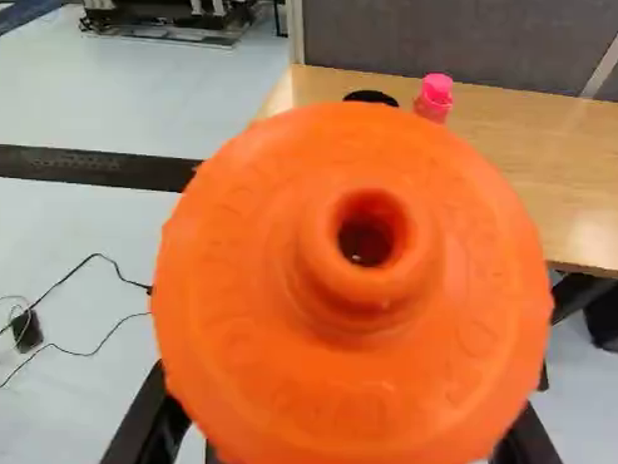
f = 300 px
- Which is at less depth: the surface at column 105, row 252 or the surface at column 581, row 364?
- the surface at column 581, row 364
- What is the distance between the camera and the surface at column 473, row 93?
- roughly 80.4 centimetres
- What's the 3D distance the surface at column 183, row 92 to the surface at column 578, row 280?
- roughly 256.9 centimetres
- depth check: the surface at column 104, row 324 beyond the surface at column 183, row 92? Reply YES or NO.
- NO
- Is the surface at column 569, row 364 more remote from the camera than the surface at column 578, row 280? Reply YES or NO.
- YES
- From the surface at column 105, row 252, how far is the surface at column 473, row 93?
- roughly 158.5 centimetres
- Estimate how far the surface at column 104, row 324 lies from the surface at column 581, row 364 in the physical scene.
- roughly 178.7 centimetres
